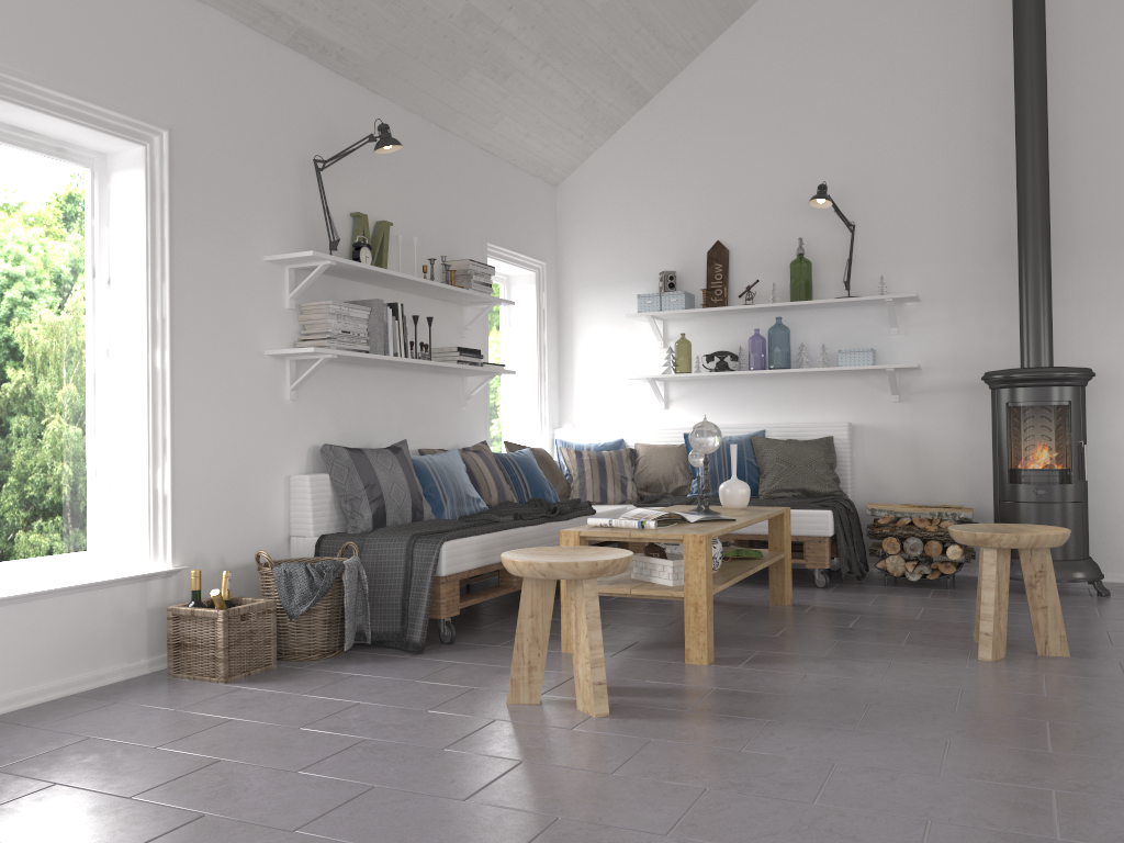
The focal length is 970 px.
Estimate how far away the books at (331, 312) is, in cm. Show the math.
Edges: (302, 309), (369, 311)
True size ~ 31.3 cm
Size in the image = sqrt((369 - 302)**2 + (311 - 309)**2) = 67 px
Distance from the camera = focal length * true size / size in the image = 970 * 31.3 / 67 = 453.1 cm
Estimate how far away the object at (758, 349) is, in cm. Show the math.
Edges: (757, 327), (758, 370)
True size ~ 26.7 cm
Size in the image = sqrt((758 - 757)**2 + (370 - 327)**2) = 43 px
Distance from the camera = focal length * true size / size in the image = 970 * 26.7 / 43 = 602.3 cm
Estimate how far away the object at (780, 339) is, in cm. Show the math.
Edges: (778, 316), (780, 369)
True size ~ 33.0 cm
Size in the image = sqrt((780 - 778)**2 + (369 - 316)**2) = 53 px
Distance from the camera = focal length * true size / size in the image = 970 * 33.0 / 53 = 604.0 cm
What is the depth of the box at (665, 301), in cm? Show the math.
Edges: (637, 303), (694, 299)
True size ~ 38.4 cm
Size in the image = sqrt((694 - 637)**2 + (303 - 299)**2) = 57 px
Distance from the camera = focal length * true size / size in the image = 970 * 38.4 / 57 = 653.5 cm
